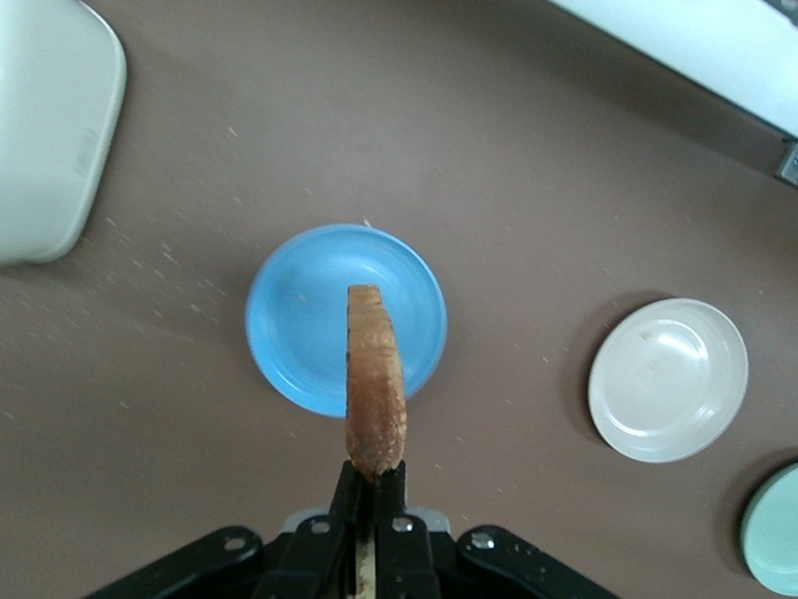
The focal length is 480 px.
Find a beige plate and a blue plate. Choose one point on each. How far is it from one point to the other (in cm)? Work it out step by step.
Beige plate: at (670, 379), depth ≈ 57.4 cm
Blue plate: at (294, 331), depth ≈ 50.1 cm
Offset in the image plane ≈ 43.6 cm
Depth offset = 57.4 - 50.1 = 7.3 cm
Distance = √(offset in the image plane² + depth offset²) = √(43.6² + 7.3²) = 44.2 cm
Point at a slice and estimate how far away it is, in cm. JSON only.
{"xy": [373, 387], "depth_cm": 13.8}
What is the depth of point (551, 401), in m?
0.565
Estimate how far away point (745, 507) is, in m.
0.638
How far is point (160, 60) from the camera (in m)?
0.439
